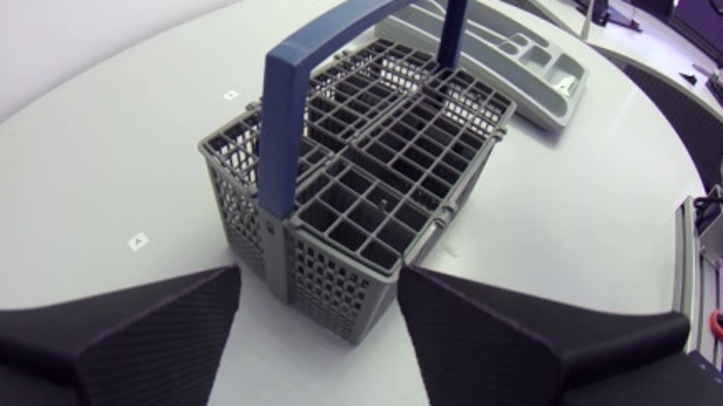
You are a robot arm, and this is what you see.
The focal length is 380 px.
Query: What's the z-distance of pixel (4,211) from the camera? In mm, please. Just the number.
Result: 280
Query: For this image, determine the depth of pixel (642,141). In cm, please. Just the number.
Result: 54.1
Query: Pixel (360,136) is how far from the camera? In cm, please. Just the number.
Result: 24.0
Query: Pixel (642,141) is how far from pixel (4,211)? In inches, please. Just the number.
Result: 37.8
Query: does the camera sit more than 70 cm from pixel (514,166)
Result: No.
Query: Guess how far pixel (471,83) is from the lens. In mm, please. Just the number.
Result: 300
